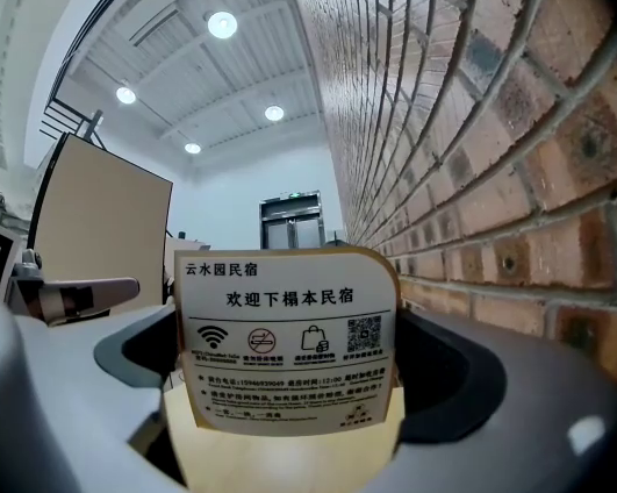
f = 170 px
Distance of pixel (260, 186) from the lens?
About 534.2 cm.
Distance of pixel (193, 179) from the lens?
About 578.3 cm.
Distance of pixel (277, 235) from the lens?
About 518.2 cm.
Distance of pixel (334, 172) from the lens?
About 495.6 cm.
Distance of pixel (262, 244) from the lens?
About 515.7 cm.
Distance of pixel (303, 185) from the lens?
About 509.1 cm.
